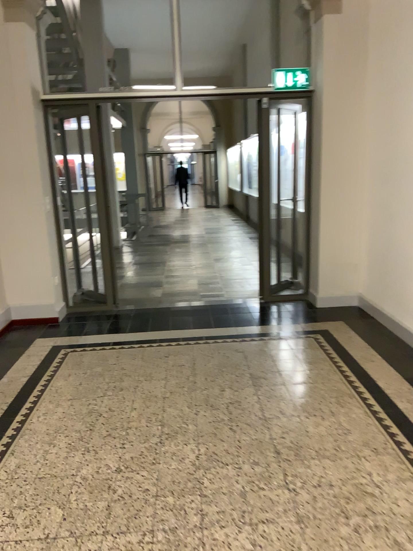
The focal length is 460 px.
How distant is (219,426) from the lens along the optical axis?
262 cm

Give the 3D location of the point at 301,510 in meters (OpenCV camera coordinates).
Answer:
(0.40, 1.01, 1.96)

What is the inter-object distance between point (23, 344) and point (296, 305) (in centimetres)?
268

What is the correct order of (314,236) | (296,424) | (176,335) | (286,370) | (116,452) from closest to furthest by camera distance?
(116,452) → (296,424) → (286,370) → (176,335) → (314,236)

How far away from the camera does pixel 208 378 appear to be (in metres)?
3.22

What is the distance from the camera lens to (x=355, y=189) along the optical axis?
4.52 metres

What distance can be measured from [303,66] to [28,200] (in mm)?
3039

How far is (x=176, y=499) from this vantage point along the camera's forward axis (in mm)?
2053

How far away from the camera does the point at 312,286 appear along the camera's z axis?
16.0 feet

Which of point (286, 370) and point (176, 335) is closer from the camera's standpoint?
point (286, 370)

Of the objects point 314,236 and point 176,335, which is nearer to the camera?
point 176,335

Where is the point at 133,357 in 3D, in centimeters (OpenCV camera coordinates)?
(-59, 66, 365)

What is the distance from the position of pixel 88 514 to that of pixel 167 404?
3.14 ft

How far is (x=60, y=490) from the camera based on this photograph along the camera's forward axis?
214 cm

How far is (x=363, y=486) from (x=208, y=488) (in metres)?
0.71

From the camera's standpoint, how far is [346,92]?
4.33 metres

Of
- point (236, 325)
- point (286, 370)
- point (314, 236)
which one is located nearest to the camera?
point (286, 370)

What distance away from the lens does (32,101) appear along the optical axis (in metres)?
4.32

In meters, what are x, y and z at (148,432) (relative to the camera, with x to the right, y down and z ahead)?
(-0.33, 0.89, 2.58)

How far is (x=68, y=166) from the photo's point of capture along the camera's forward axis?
4.78 meters

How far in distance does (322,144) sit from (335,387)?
2466mm

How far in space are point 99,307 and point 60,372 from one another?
1524 millimetres

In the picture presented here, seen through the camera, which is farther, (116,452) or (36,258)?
(36,258)
